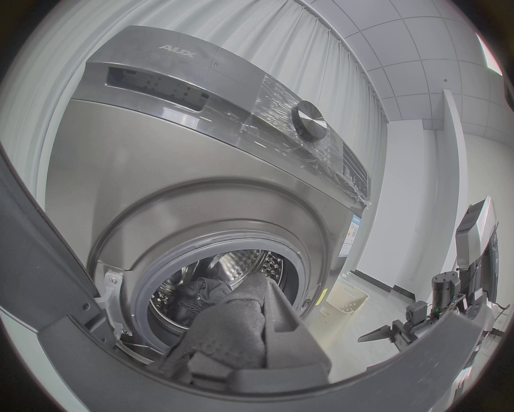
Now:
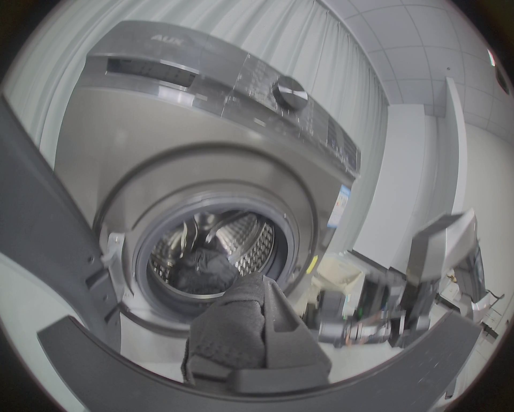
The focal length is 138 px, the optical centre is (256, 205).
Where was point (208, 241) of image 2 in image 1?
[210, 268]
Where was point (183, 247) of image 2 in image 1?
[183, 273]
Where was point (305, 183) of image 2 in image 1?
[320, 217]
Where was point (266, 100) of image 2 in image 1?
[285, 128]
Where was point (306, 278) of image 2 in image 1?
[315, 310]
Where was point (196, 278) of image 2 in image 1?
[197, 308]
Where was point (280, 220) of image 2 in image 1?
[292, 256]
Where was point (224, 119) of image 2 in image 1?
[240, 150]
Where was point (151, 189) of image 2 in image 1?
[153, 227]
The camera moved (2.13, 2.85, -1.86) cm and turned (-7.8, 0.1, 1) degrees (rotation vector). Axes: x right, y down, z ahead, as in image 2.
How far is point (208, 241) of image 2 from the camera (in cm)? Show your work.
Same point in image 1: (210, 268)
Lens distortion: too large to triangulate
Depth ≈ 50.8 cm
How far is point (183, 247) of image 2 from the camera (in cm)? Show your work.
Same point in image 1: (183, 273)
Lens distortion: too large to triangulate
Depth ≈ 46.2 cm
